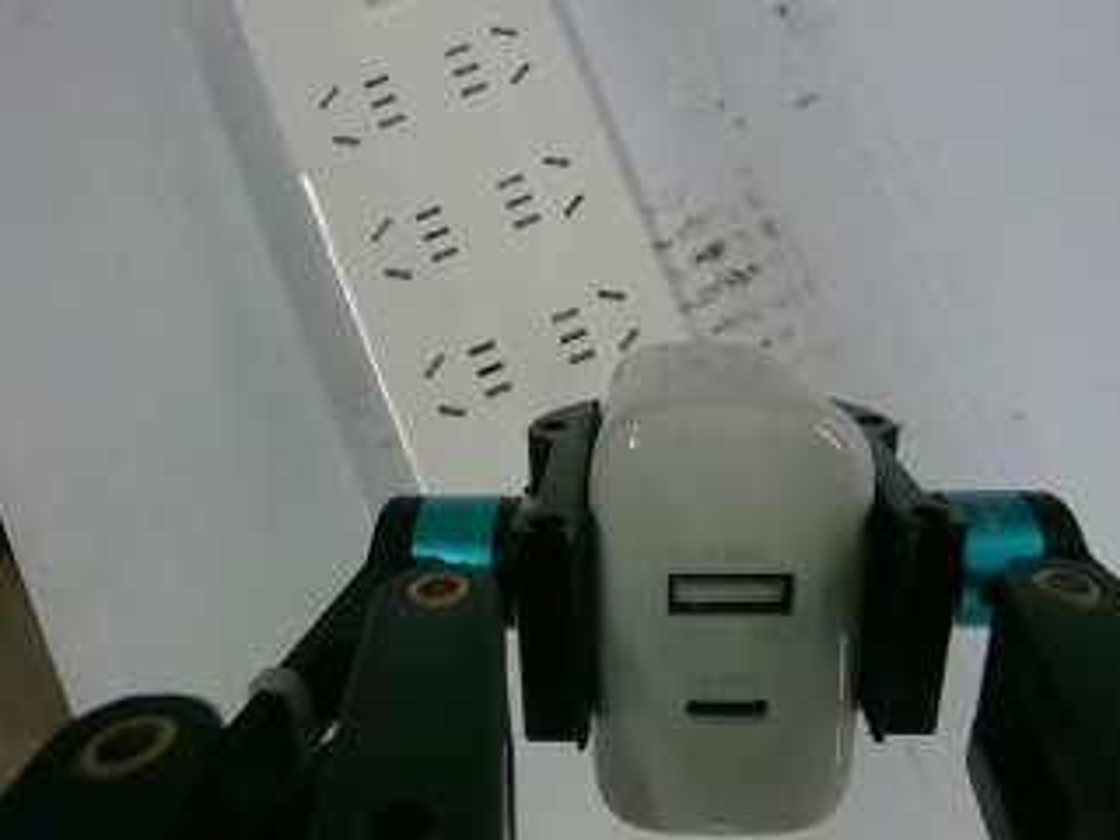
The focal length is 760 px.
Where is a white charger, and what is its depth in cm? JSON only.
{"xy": [733, 470], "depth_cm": 7.9}
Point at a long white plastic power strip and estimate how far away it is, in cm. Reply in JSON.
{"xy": [439, 124], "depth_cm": 21.6}
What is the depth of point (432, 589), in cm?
7.2
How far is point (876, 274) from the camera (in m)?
0.249
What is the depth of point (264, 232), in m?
0.242
